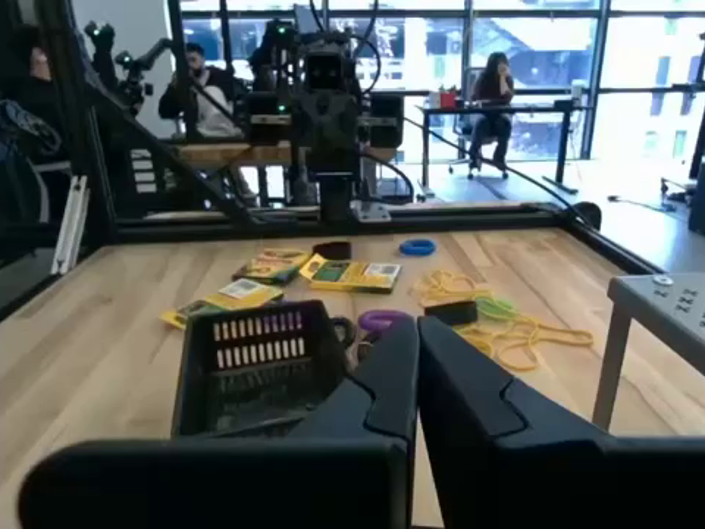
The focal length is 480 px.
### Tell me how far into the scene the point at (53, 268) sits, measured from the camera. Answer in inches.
25.9 inches

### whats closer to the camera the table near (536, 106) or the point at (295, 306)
the point at (295, 306)

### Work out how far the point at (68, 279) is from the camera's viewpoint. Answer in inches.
25.0 inches

